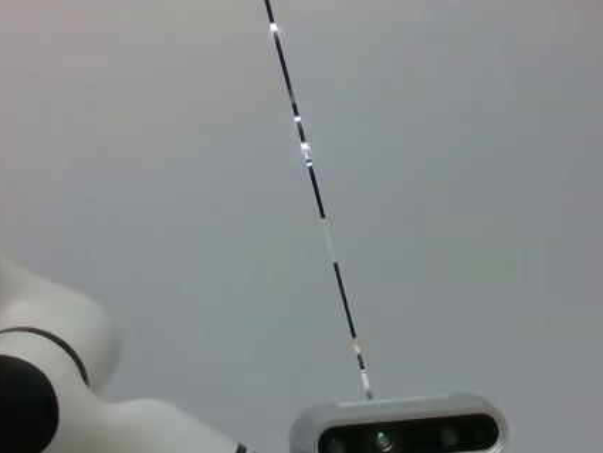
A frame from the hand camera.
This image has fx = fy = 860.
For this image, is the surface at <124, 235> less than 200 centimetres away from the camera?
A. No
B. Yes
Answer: B
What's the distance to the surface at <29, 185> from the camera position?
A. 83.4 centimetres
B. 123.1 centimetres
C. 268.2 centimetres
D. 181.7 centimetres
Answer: A
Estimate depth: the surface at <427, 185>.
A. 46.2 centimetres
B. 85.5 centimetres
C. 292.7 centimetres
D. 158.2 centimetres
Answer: B
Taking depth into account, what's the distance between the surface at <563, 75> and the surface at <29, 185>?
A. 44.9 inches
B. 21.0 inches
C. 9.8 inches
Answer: B
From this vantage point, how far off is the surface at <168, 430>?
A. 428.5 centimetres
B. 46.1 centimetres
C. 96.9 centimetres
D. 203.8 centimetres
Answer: B
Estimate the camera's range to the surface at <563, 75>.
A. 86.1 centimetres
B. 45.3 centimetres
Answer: A
